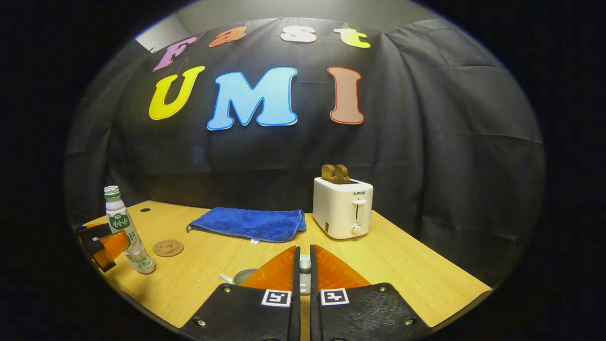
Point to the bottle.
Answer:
[127, 229]

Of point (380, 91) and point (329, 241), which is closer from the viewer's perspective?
point (329, 241)

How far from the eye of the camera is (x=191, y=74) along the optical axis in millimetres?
499

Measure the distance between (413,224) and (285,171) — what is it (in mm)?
597

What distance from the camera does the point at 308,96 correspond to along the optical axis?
60.3 cm

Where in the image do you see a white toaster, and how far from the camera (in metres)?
[343, 208], 0.390 metres

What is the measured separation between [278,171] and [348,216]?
1.122 feet

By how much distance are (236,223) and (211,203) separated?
26.9 centimetres

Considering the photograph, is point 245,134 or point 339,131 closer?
point 245,134

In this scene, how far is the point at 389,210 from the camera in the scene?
0.629 meters

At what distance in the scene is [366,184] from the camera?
16.36 inches

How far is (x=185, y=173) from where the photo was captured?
576 mm

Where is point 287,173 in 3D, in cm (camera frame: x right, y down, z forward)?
(-5.9, 1.4, 63.0)

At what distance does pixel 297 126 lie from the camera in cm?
60.9

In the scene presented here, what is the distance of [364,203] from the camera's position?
37.8 centimetres

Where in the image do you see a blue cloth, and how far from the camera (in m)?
[248, 224], 0.436 m

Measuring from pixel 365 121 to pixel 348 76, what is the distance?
266mm

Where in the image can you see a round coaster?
(168, 247)

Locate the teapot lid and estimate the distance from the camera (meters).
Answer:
(305, 265), 0.101 meters

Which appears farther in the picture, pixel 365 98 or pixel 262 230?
pixel 365 98

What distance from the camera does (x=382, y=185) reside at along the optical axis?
658 mm

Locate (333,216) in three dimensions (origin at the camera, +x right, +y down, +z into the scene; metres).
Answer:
(0.081, 0.137, 0.401)
